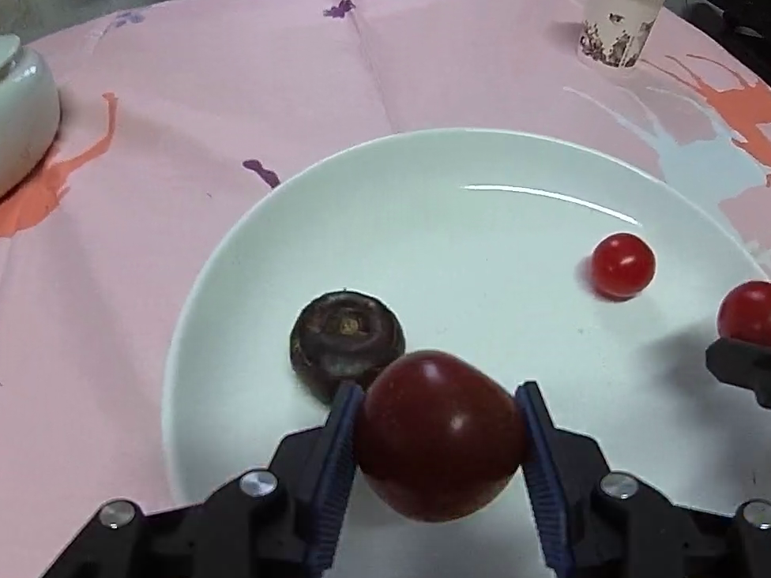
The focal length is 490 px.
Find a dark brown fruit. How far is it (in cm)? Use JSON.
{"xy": [348, 337], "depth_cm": 16.3}
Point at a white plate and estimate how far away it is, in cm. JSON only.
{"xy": [517, 163], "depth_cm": 23.9}
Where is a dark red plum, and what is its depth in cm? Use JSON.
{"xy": [439, 436], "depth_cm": 9.7}
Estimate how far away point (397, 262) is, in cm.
21.1
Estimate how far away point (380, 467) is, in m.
0.101
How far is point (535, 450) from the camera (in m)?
0.094
